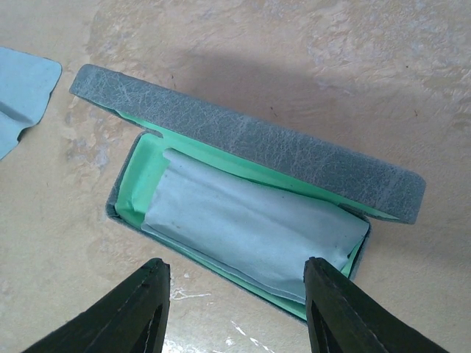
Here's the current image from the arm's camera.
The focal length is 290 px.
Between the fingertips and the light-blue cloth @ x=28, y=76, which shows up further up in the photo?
the light-blue cloth @ x=28, y=76
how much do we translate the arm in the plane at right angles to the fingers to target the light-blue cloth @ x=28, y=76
left: 19.6 centimetres; up: 3.8 centimetres
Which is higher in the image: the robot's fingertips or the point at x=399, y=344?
the robot's fingertips
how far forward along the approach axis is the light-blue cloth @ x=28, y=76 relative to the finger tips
20.3 centimetres
